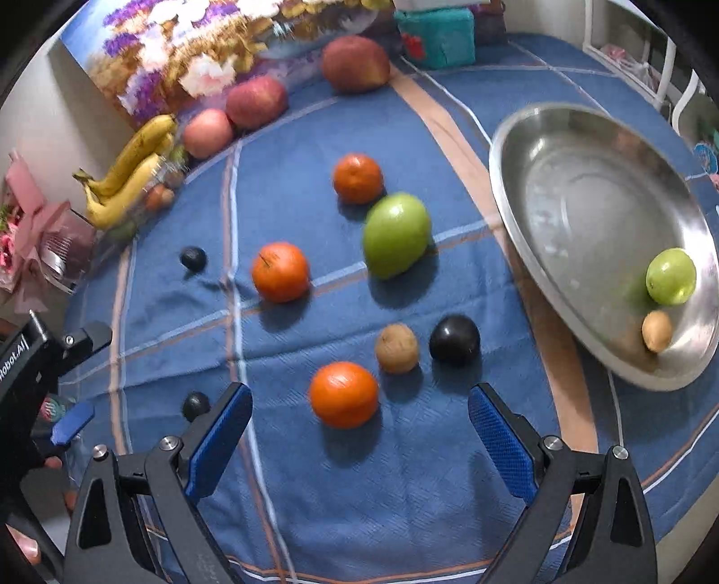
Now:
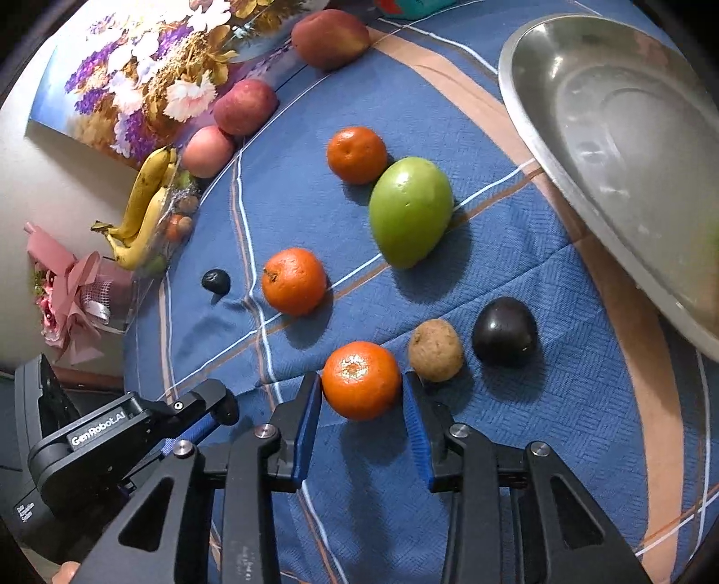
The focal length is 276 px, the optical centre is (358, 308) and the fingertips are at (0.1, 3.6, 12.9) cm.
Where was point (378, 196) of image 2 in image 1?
[375, 220]
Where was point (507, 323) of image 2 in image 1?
[458, 335]
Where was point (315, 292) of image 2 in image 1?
[300, 285]
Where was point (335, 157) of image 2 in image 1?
[343, 178]
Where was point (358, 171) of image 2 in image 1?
[359, 194]
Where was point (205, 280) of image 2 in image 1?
[184, 255]
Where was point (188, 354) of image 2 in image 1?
[145, 325]
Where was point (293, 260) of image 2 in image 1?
[287, 254]
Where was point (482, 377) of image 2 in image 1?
[432, 373]
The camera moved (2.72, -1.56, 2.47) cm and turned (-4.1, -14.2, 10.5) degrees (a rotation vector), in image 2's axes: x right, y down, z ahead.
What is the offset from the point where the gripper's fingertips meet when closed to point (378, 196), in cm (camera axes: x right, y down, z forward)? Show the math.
In image 1: (375, 220)
Lens distortion: small
Corrected for the turn = (375, 220) rotated by (4.1, 14.2, -10.5) degrees = (427, 185)
Disparity in x = 427 - 378 = 49 px
Pixels from centre = 427 - 358 = 69 px
Depth = (focal length * move right - pixels from centre * move ahead) / disparity = (276 * 2.72 - 69 * 2.47) / 49 = (750.72 - 170.43) / 49 = 580.29 / 49 = 11.8 cm
Right of the camera ~ 0.9 cm
Down from the camera ~ -5.1 cm
From the fingertips = (right, down, depth) - fingertips = (0.9, -5.1, 11.8) - (0.1, 3.6, 12.9) = (0.8, -8.7, -1.1) cm
Between the fingers? no
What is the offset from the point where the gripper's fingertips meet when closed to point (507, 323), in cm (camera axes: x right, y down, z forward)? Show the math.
In image 1: (458, 335)
Lens distortion: too large to triangulate
Depth ~ 9.2 cm
Right of the camera ~ 5.5 cm
Down from the camera ~ 0.6 cm
From the fingertips = (right, down, depth) - fingertips = (5.5, 0.6, 9.2) - (0.1, 3.6, 12.9) = (5.4, -3.0, -3.7) cm
Between the fingers? no
